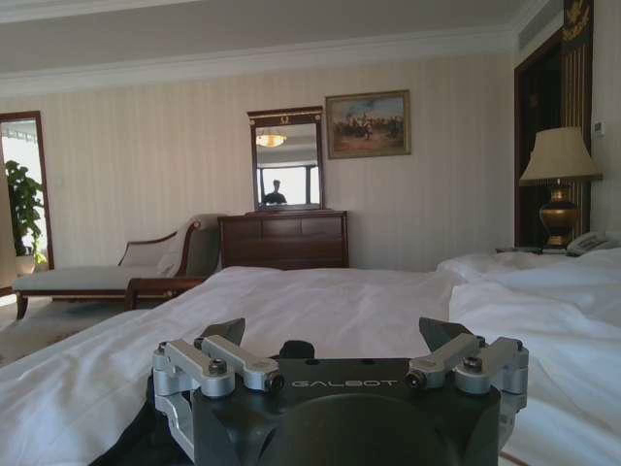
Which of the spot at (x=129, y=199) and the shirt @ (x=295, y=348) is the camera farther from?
the spot at (x=129, y=199)
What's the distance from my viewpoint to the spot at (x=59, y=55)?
approximately 3.55 m
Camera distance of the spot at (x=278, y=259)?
approximately 3.31 m
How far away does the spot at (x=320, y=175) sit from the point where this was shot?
approximately 3.64 m
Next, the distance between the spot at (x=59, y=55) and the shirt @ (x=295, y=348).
approximately 4.19 m
